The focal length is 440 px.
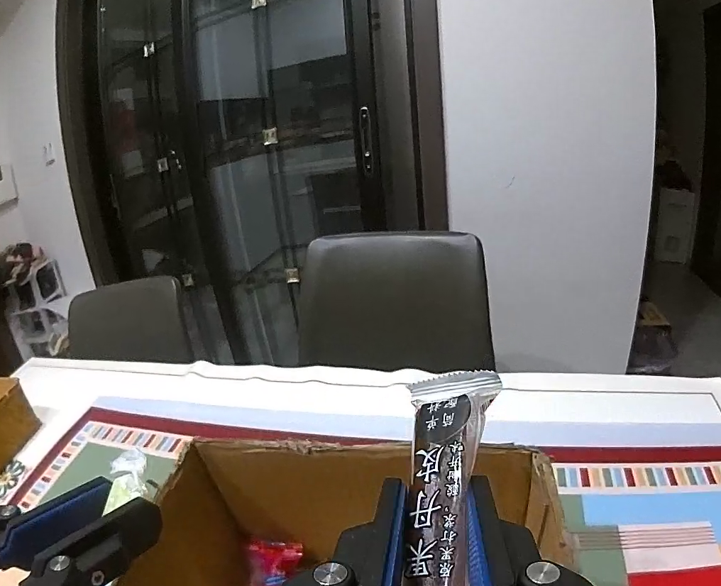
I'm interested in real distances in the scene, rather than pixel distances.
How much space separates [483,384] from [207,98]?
62.88 inches

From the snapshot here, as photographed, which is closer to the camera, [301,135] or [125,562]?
[125,562]

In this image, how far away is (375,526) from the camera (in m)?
0.09

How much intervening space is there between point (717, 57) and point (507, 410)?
3220 millimetres

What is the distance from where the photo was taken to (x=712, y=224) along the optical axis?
92.37 inches

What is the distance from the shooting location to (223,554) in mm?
272

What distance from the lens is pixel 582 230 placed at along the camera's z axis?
3.670ft

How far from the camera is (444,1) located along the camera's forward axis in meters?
0.98

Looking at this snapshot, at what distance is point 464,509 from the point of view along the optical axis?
0.10m

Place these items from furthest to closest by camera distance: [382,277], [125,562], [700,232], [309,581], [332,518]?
1. [700,232]
2. [382,277]
3. [332,518]
4. [125,562]
5. [309,581]

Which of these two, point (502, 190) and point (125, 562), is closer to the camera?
point (125, 562)

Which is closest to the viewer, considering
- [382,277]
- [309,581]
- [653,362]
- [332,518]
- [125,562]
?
[309,581]

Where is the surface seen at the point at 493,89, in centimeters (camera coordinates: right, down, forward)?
(32.6, -55.8, 104.7)

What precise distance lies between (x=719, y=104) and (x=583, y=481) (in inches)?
124.33

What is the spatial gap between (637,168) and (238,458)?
120.0 cm

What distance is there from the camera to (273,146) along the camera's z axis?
1.41 meters

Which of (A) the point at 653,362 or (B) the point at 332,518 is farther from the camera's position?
(A) the point at 653,362

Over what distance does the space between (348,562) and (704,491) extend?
422mm

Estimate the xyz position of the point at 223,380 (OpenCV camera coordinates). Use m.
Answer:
(-0.210, 0.125, 0.635)

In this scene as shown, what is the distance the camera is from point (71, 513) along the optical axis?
11.3cm

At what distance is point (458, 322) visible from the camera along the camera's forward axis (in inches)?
31.20

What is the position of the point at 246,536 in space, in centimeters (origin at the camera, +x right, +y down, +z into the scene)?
(-9.9, 18.8, 30.4)

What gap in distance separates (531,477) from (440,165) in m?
1.07
